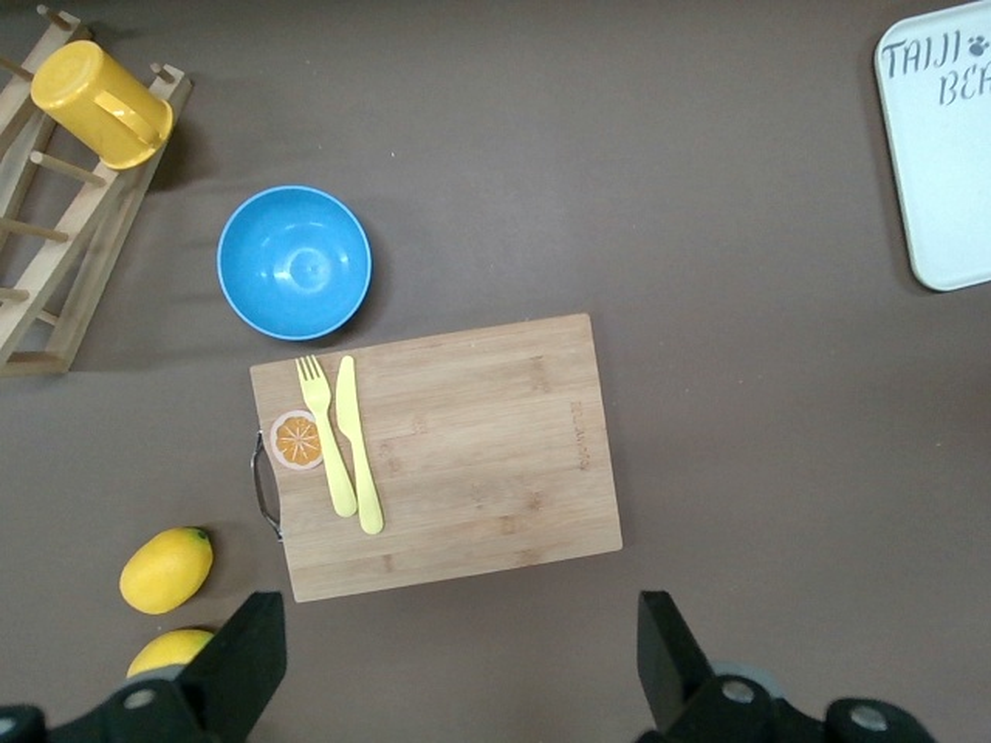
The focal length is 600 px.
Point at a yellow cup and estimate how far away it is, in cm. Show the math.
Pixel: (102, 99)
Edges: (76, 135), (130, 73)
Apparent size = √((130 - 76)² + (135 - 73)²) = 82 px
Actual size ≈ 6.5 cm
Distance from the camera = focal length · actual size / apparent size = 600 · 6.5 / 82 = 47.6 cm
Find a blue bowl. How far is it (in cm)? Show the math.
Pixel: (294, 262)
Edges: (238, 207), (349, 317)
Apparent size = √((349 - 238)² + (317 - 207)²) = 156 px
Actual size ≈ 13.7 cm
Distance from the camera = focal length · actual size / apparent size = 600 · 13.7 / 156 = 52.7 cm
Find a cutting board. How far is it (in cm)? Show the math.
Pixel: (438, 454)
Edges: (276, 483), (605, 431)
Apparent size = √((605 - 276)² + (483 - 431)²) = 333 px
Actual size ≈ 32.3 cm
Distance from the camera = focal length · actual size / apparent size = 600 · 32.3 / 333 = 58.2 cm
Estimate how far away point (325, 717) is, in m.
0.61
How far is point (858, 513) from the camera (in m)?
0.61
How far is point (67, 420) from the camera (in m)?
0.58
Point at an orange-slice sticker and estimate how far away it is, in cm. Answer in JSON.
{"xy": [296, 440], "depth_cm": 57.3}
